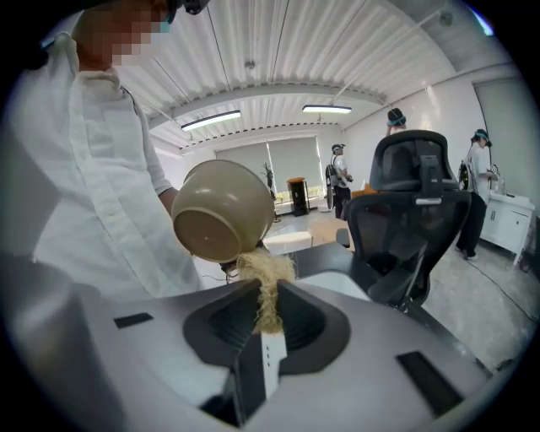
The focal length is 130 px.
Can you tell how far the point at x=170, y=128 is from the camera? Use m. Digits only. 2.0
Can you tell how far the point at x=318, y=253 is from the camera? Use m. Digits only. 0.5
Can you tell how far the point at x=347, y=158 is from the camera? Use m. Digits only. 3.7
